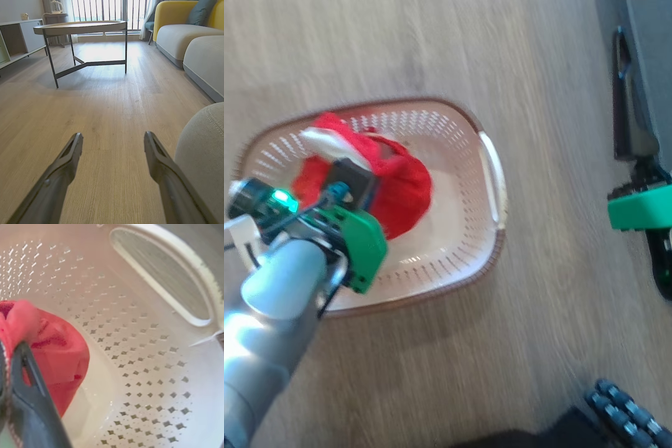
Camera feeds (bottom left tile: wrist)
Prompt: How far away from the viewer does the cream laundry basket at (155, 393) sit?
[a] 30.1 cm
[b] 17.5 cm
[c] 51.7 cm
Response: [a] 30.1 cm

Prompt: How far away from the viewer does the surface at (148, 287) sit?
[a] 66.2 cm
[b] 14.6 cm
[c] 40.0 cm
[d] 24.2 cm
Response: [d] 24.2 cm

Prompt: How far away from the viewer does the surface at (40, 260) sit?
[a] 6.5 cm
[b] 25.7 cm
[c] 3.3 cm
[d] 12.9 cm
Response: [b] 25.7 cm

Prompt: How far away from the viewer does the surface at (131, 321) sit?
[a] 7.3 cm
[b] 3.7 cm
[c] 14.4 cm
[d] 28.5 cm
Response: [d] 28.5 cm

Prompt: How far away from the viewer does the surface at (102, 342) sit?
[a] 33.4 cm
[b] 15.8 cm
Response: [a] 33.4 cm

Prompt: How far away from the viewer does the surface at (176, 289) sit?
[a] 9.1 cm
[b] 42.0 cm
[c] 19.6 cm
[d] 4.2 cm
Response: [b] 42.0 cm

